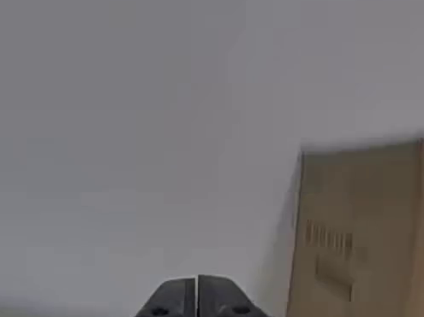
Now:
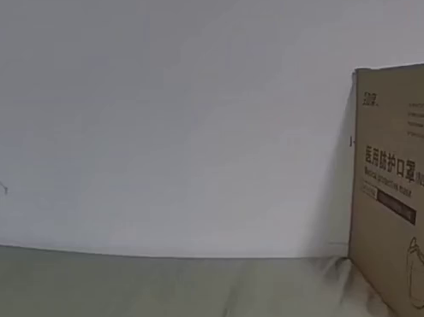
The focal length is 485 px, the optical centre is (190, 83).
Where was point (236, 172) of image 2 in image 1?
[176, 241]
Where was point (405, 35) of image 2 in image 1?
[352, 117]
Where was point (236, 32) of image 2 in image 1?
[186, 104]
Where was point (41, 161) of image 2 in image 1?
out of view
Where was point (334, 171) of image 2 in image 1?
[274, 247]
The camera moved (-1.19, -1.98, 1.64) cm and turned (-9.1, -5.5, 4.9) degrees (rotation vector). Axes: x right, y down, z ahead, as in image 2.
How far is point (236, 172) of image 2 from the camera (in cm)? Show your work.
Same point in image 1: (176, 241)
Lens distortion: too large to triangulate
Depth by eye: about 122.4 cm
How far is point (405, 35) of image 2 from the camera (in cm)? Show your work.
Same point in image 1: (352, 117)
Lens distortion: too large to triangulate
Depth by eye: about 122.1 cm
